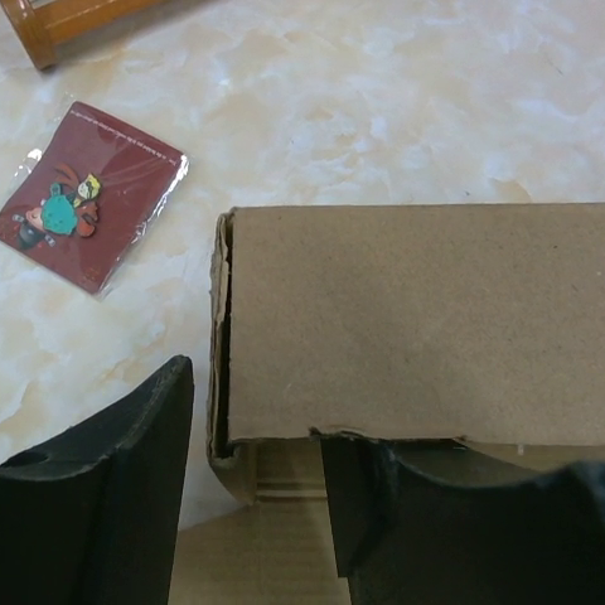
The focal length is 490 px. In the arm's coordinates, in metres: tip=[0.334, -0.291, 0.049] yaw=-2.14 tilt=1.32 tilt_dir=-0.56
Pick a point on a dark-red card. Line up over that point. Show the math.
Dark-red card: at (105, 177)
Spot straight below the gripper: (252, 366)
Gap right in the picture ≈ -0.063 m
Gap up in the picture ≈ 0.088 m
Picture right, in the arm's axes = (cos(yaw), sin(yaw)) = (cos(-2.14), sin(-2.14)) = (-0.539, -0.842)
Picture up, in the arm's axes = (-sin(yaw), cos(yaw)) = (0.842, -0.539)
Move = gap right * picture right + gap up * picture up = -0.063 * (-0.539, -0.842) + 0.088 * (0.842, -0.539) = (0.108, 0.006) m
New position = tip + move = (0.334, -0.291) + (0.108, 0.006) = (0.442, -0.285) m
Distance to move = sqrt(0.108^2 + 0.006^2) = 0.108 m
Already lined up (within 0.02 m)? 0.108 >= 0.02, so no
